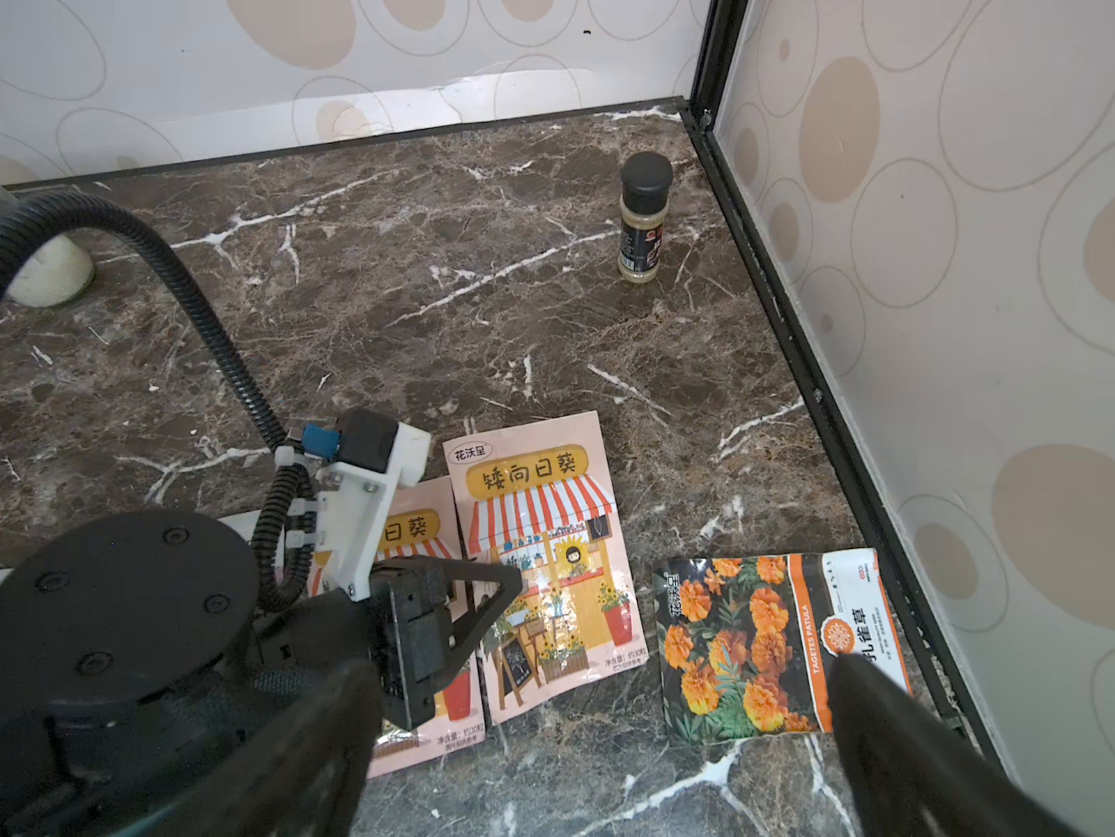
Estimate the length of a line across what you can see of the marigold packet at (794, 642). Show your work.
Physical span ~ 17.1 cm
Edges: (662, 653), (896, 635)
Span in pixels = sqrt((896 - 662)**2 + (653 - 635)**2) = 235 px
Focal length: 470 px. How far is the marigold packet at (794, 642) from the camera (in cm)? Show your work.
Distance = focal length * physical span / span in pixels = 470 * 17.1 / 235 = 34.2 cm
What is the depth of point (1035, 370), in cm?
29.0
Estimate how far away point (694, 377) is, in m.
0.42
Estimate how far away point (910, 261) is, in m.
0.36
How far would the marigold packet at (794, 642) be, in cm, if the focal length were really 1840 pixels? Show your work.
Distance = focal length * physical span / span in pixels = 1840 * 17.1 / 235 = 133.9 cm
